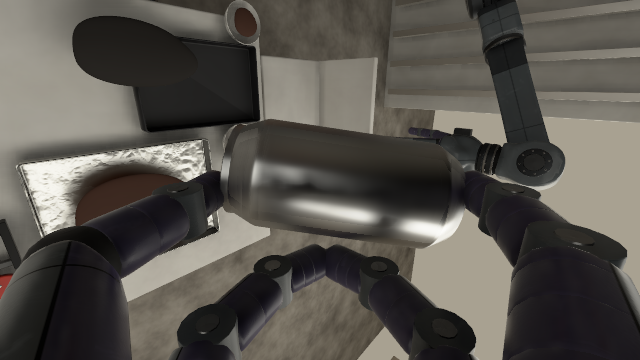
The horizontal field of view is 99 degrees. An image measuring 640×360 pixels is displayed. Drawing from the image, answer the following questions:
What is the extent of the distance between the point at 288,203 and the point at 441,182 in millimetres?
72

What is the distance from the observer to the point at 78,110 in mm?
742

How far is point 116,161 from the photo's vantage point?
32.57 inches

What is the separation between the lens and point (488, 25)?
22.97 inches

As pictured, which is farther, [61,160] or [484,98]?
[484,98]

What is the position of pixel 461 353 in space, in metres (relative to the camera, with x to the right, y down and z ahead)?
(0.047, 0.057, 0.091)

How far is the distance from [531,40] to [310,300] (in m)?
3.231

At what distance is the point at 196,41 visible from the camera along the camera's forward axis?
0.896m

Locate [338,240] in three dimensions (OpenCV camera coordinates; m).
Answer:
(0.219, 0.716, 3.240)

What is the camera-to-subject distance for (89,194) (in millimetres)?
743

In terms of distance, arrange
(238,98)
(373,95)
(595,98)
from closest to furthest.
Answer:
(238,98)
(373,95)
(595,98)

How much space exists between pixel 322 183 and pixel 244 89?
1.069m

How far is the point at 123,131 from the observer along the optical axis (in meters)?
0.827

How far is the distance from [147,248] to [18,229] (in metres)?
0.956

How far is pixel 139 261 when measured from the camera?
0.294ft

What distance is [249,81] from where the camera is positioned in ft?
3.587

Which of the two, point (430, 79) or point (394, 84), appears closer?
point (430, 79)

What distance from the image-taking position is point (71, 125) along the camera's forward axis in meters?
0.738

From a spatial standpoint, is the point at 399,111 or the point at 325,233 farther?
the point at 399,111

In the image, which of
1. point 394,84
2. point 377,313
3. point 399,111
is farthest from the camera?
point 399,111

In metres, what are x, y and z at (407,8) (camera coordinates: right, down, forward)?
(0.912, -1.787, 2.854)

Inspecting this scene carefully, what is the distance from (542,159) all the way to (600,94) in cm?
237.0

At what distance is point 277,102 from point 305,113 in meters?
0.236
